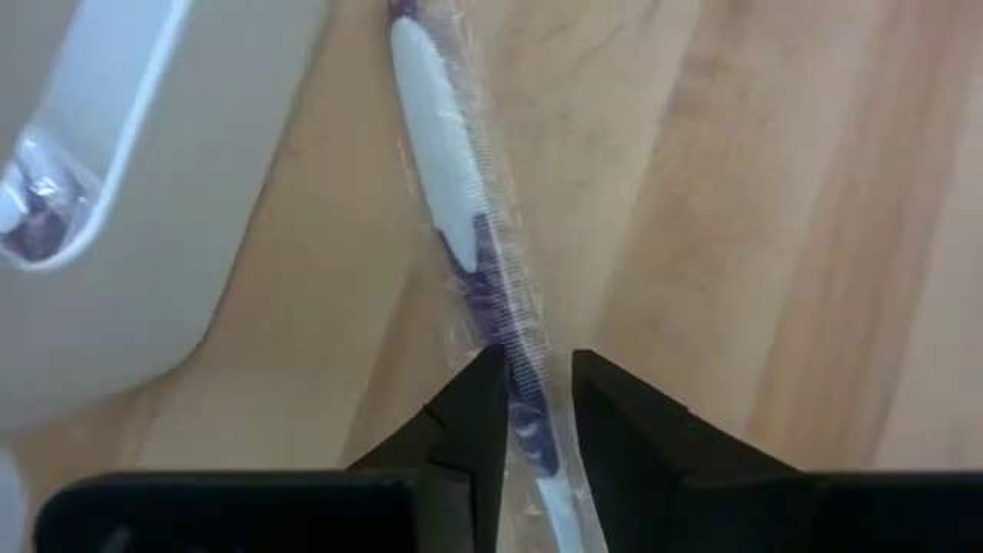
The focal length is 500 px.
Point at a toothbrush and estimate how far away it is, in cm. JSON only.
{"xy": [489, 271], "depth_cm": 11.1}
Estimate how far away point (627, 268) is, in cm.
11.7
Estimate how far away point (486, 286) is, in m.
0.111
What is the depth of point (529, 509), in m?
0.112
